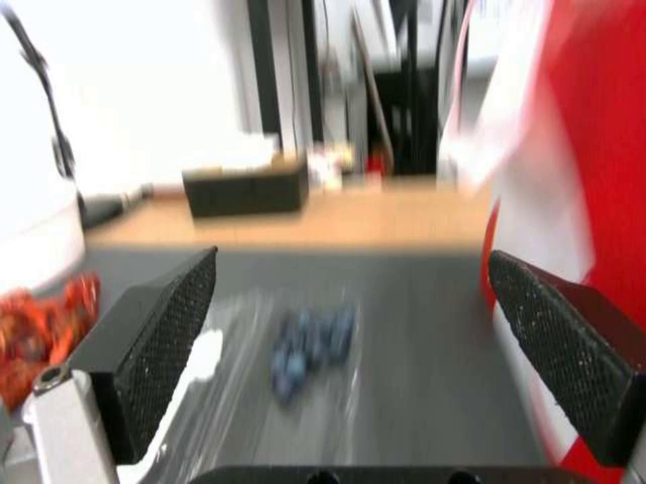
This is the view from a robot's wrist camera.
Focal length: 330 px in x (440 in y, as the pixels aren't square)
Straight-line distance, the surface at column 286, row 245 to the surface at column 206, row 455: 0.35 meters.
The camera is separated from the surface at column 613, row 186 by 0.13 meters.
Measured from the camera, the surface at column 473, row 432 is 0.27 meters away.
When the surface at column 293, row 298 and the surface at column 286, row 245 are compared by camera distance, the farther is the surface at column 286, row 245.
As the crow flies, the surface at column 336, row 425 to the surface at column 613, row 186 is 0.24 meters.
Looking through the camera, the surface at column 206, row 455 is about 0.28 meters away.
